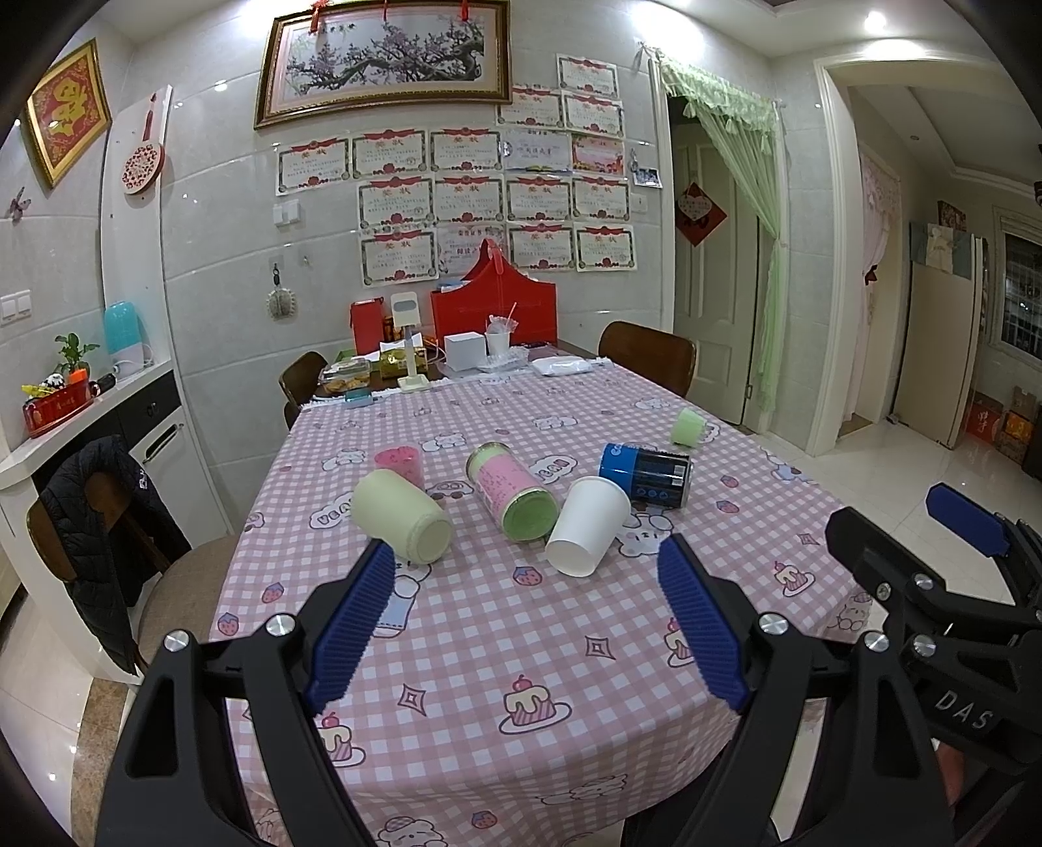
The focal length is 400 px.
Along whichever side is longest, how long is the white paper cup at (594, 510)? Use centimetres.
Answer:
I'd guess 10.5 centimetres.
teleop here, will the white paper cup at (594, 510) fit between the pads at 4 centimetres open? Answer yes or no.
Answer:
no
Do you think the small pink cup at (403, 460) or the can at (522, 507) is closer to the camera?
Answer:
The can.
